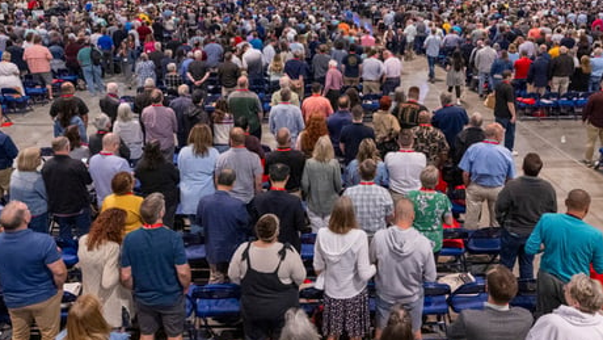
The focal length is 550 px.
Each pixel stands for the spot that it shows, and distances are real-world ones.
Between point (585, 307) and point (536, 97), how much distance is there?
10.3 metres

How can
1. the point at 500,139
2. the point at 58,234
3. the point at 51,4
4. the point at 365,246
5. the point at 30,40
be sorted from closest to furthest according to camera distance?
the point at 365,246
the point at 500,139
the point at 58,234
the point at 30,40
the point at 51,4

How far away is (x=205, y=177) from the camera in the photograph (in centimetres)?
611

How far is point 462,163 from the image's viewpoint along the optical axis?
20.3 feet

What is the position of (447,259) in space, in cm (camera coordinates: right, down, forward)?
(177, 106, 653)

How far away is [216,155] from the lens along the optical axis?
6093 mm

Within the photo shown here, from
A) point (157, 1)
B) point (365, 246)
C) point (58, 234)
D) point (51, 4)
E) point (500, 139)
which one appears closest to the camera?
point (365, 246)

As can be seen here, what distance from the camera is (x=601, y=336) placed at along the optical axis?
3.05m

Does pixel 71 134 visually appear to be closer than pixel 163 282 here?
No

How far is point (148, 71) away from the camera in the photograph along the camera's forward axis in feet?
38.8

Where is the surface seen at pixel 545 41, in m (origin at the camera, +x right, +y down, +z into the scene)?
(6.30, -3.31, 13.59)

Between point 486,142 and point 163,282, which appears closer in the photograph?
point 163,282

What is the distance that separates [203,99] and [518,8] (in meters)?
22.5

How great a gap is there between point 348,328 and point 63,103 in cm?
523

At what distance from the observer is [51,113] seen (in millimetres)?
7441

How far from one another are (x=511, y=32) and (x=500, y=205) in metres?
12.5

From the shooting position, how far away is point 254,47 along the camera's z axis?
13.7 m

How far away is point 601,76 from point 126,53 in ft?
43.1

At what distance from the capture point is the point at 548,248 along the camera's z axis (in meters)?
4.18

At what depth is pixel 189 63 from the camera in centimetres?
1134

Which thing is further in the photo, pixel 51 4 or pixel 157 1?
pixel 157 1

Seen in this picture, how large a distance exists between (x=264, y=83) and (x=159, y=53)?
259 centimetres

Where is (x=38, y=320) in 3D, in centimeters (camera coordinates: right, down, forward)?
(-205, 117, 446)
